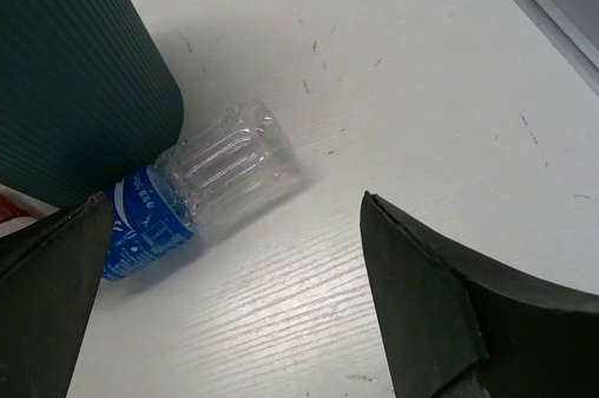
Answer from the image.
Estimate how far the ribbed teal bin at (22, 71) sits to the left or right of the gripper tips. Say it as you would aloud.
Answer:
Twelve centimetres to the left.
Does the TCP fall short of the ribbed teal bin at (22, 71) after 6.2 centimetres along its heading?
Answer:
Yes.
